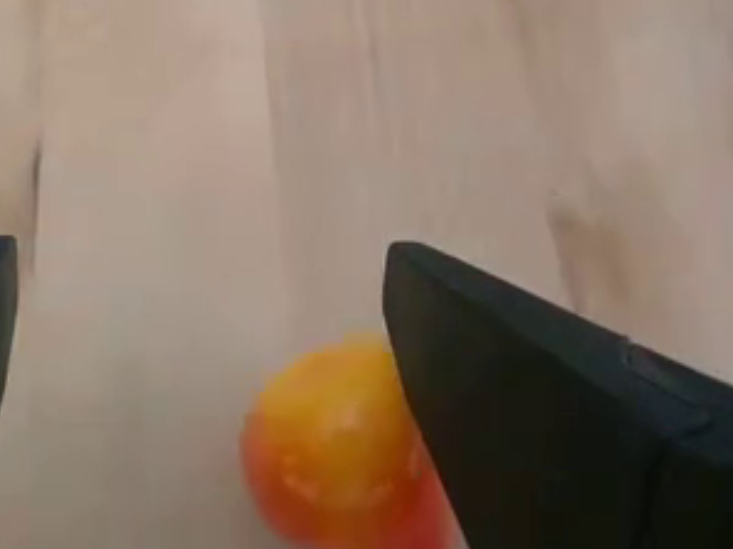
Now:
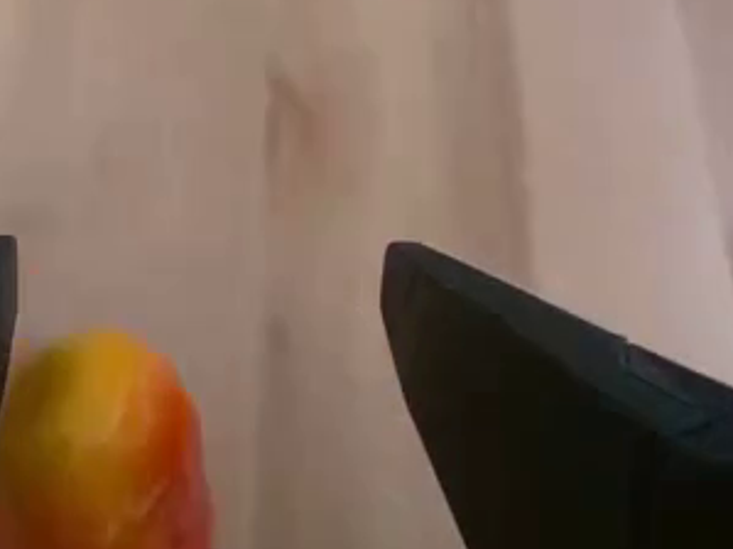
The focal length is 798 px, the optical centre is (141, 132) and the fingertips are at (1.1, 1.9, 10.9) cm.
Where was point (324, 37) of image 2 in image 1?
[596, 155]
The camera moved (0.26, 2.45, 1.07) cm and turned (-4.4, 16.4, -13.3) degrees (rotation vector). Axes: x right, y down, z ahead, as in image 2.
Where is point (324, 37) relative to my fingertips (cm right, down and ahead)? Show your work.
Match in image 1: (596, 155)
Lens distortion: small
Without the rotation = (596, 155) rotated by (4.4, -16.4, 13.3) degrees = (322, 163)
Disparity in y = 163 - 37 = 126 px
Pixels from centre = 163 - 132 = 31 px
Depth = (focal length * move down - pixels from centre * move ahead) / disparity = (798 * 2.45 - 31 * 1.07) / 126 = (1955.1 - 33.17) / 126 = 1921.93 / 126 = 15.3 cm
Right of the camera = (x - centre x) * depth / focal length = (324 - 141) * 15.3 / 798 = 3.5 cm
Down from the camera = (y - centre y) * depth / focal length = (37 - 132) * 15.3 / 798 = -1.8 cm
From the fingertips = (right, down, depth) - fingertips = (3.5, -1.8, 15.3) - (1.1, 1.9, 10.9) = (2.4, -3.7, 4.4) cm
Between the fingers? no
